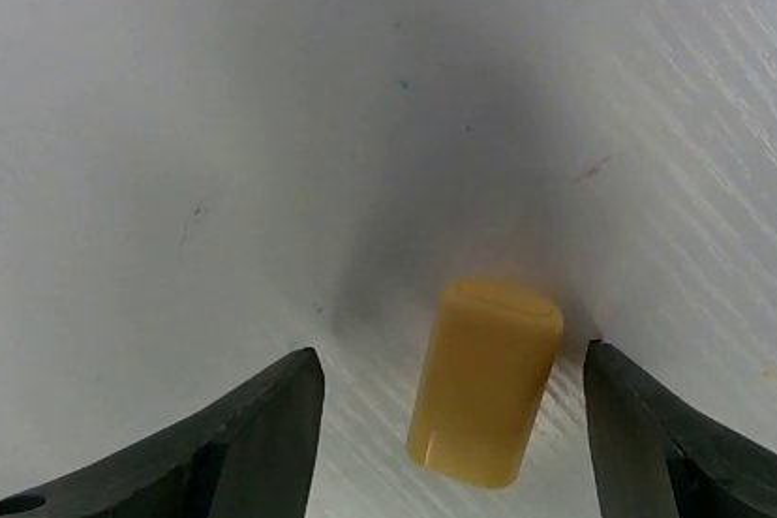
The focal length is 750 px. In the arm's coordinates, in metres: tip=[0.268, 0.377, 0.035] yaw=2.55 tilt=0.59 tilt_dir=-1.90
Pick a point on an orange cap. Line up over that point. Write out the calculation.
Orange cap: pixel (485, 380)
Spot straight below the gripper: (452, 362)
Offset right in the image ~ 0.009 m
Offset up in the image ~ 0.001 m
Image right, in the arm's axes = (cos(yaw), sin(yaw)) = (cos(2.55), sin(2.55)) = (-0.830, 0.558)
Image up, in the arm's axes = (-sin(yaw), cos(yaw)) = (-0.558, -0.830)
Move = offset right * image right + offset up * image up = 0.009 * (-0.830, 0.558) + 0.001 * (-0.558, -0.830) = (-0.008, 0.004) m
New position = tip + move = (0.268, 0.377) + (-0.008, 0.004) = (0.260, 0.381) m
Distance to move = sqrt((-0.008)**2 + 0.004**2) = 0.009 m
Lined up before moving (within 0.02 m)? 0.009 < 0.02, so yes
